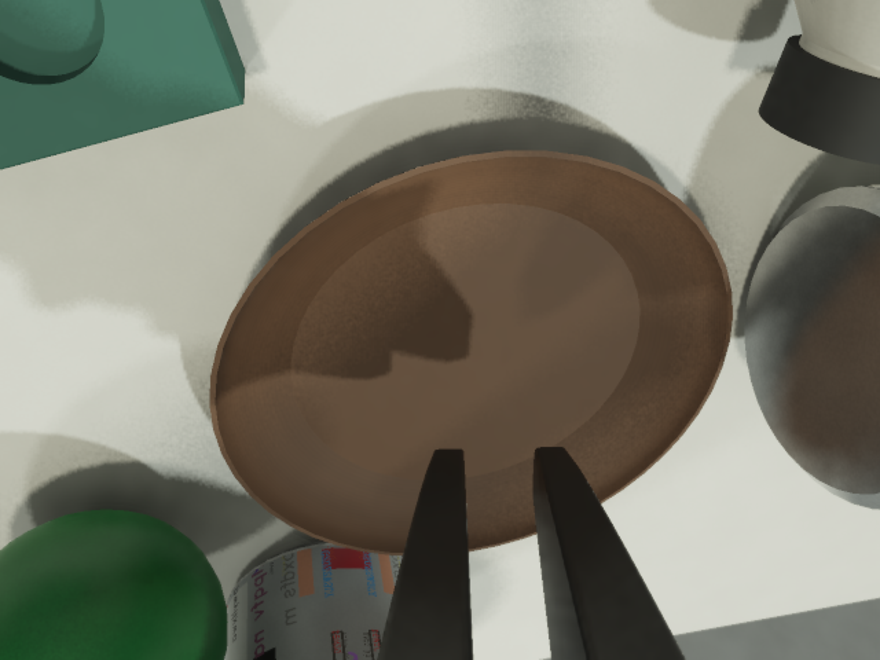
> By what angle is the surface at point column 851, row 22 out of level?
69°
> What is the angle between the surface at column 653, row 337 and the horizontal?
28°
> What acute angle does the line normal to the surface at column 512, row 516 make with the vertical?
40°
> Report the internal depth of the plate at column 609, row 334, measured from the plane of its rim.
1.4 cm
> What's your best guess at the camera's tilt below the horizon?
50°
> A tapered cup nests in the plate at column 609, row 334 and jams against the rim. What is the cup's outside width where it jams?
13.0 cm
